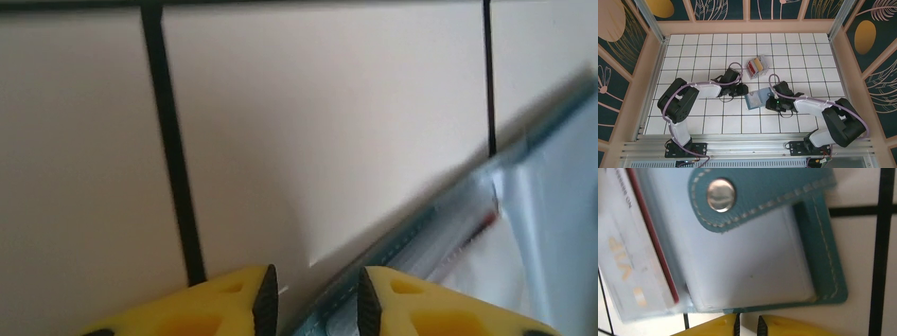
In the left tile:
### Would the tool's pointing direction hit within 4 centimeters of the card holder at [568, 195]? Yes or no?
no

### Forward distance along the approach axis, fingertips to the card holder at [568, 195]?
62 millimeters

